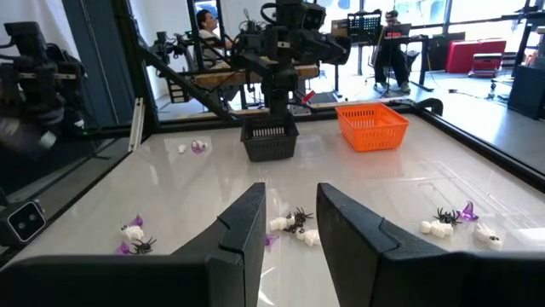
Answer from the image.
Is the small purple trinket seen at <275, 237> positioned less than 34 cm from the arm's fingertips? Yes
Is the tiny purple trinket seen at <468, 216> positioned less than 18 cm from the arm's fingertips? No
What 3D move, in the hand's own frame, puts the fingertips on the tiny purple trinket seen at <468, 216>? Right: 24.1 cm, then down: 14.3 cm, then forward: 20.5 cm
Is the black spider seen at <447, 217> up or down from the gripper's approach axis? Down
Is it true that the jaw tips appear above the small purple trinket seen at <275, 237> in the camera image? Yes
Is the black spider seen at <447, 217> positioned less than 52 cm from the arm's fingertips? Yes
